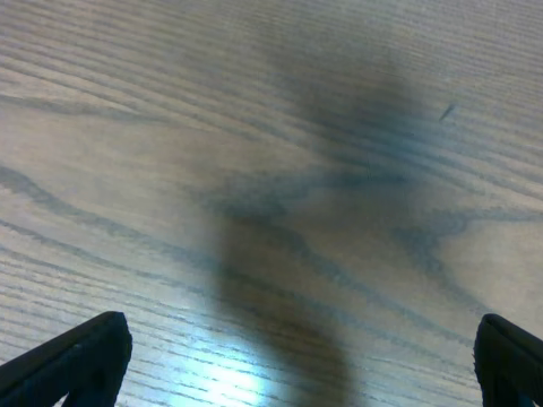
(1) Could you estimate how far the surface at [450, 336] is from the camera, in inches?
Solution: roughly 7.3in
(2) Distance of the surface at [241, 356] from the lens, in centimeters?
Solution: roughly 19.2cm
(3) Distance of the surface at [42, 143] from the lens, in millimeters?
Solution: roughly 221mm
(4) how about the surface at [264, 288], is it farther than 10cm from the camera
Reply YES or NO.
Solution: YES
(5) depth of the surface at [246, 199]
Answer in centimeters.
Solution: roughly 20.7cm
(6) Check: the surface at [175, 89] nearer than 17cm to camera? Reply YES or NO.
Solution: NO
